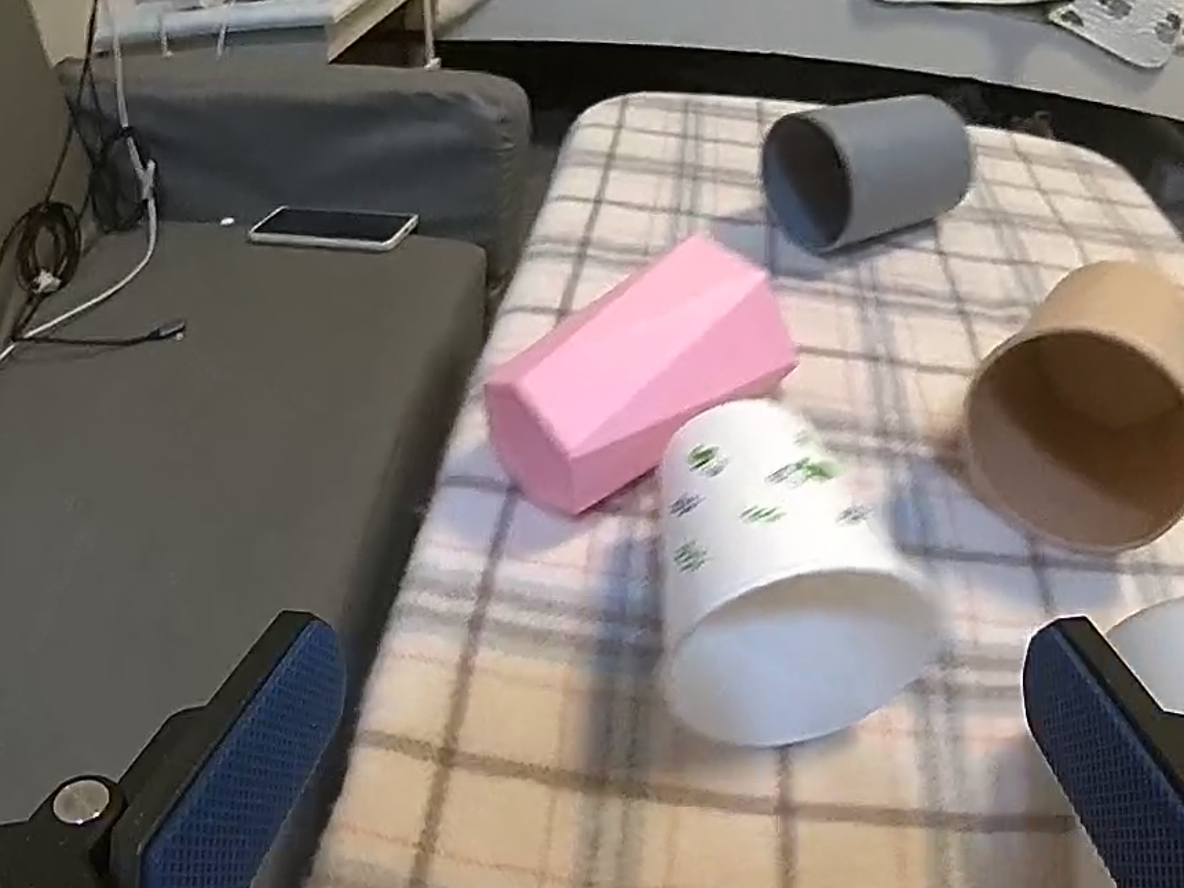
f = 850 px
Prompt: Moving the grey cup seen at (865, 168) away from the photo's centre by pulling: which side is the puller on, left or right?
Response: right

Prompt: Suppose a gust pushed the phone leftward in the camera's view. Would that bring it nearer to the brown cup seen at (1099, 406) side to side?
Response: no

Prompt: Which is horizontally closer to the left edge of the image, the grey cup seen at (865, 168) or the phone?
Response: the phone

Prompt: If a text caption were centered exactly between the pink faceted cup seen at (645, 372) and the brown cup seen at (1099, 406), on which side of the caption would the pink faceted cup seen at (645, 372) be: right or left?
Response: left

